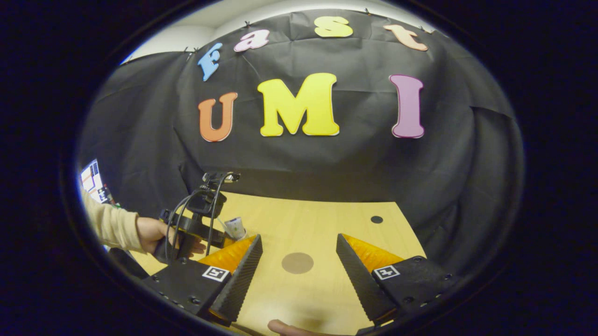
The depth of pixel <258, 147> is 27.6 inches.
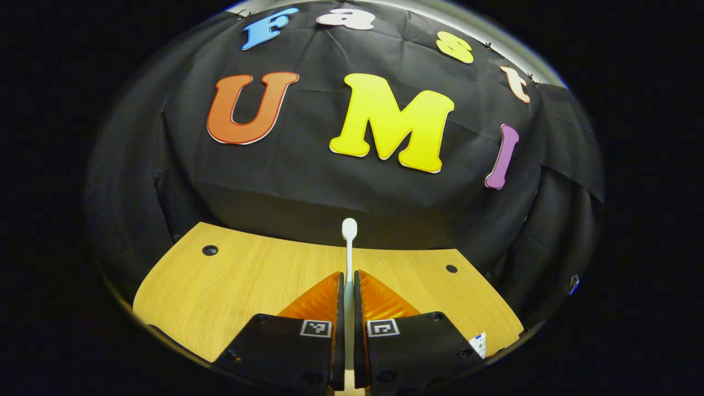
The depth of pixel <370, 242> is 22.0 inches.
